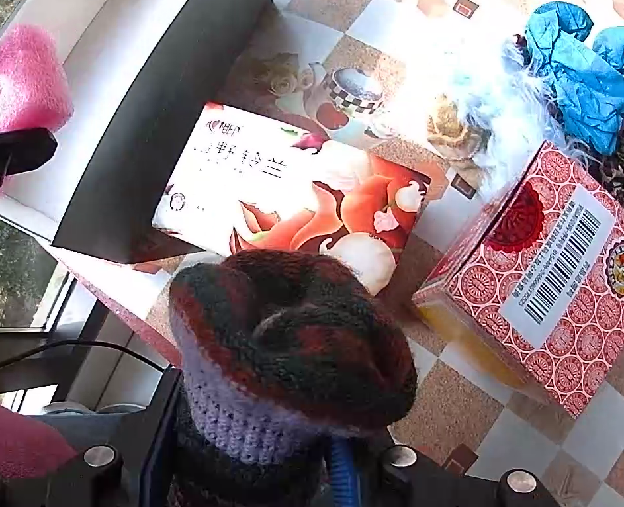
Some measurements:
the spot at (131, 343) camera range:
86.7cm
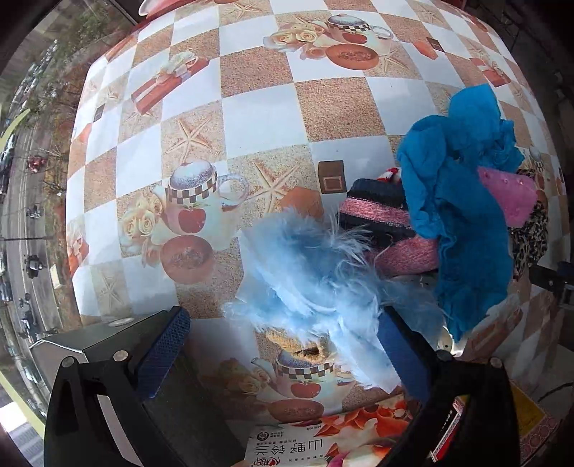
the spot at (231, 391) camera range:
17.3cm
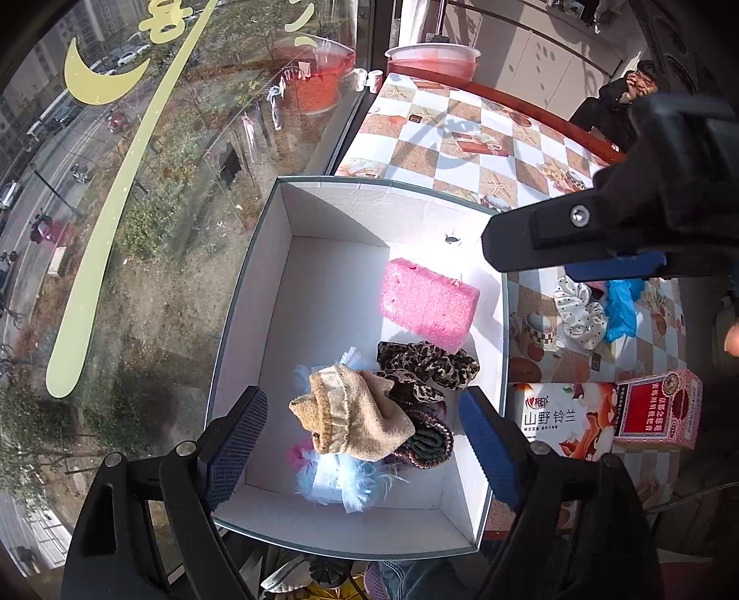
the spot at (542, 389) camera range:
21.1cm
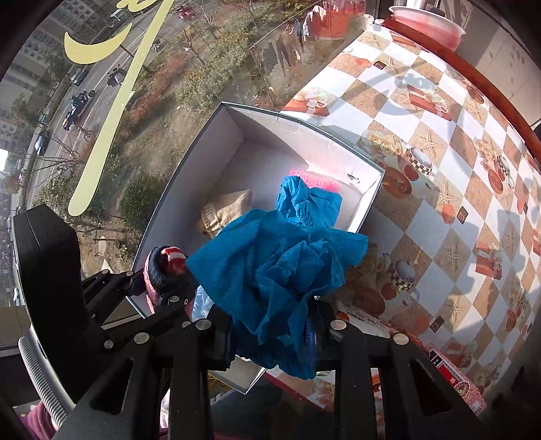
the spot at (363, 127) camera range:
27.0cm
